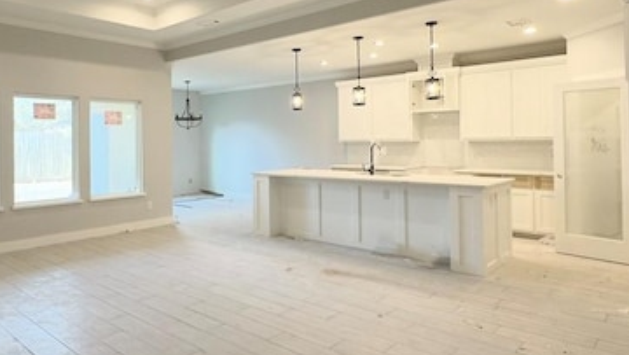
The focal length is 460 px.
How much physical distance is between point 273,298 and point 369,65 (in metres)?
5.98

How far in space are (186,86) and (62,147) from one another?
551 cm

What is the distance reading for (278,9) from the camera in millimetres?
5316

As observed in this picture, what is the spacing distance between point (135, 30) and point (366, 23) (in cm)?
314

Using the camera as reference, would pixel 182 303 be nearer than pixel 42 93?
Yes

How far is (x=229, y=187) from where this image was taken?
12038 mm

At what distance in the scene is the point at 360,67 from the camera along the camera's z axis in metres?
9.08

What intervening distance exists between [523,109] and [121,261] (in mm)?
5900

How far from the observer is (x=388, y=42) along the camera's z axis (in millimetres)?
6869

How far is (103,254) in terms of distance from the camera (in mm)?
5321

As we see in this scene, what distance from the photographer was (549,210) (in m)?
7.06

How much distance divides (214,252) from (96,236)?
1981 mm

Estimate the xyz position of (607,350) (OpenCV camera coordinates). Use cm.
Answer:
(178, 106, 338)

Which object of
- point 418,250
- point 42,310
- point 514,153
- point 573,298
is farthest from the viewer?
point 514,153

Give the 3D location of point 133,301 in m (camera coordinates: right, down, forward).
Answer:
(-1.54, 1.05, 3.81)

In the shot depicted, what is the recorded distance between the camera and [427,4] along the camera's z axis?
467cm

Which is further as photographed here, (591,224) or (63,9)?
(591,224)

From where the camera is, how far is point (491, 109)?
7.49 m

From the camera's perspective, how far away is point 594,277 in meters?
5.08

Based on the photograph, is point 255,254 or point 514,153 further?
point 514,153

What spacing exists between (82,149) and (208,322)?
13.0 ft

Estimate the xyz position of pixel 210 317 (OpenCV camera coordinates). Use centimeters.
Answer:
(-82, 106, 357)

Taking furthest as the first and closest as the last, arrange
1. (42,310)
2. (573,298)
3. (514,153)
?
(514,153) > (573,298) > (42,310)
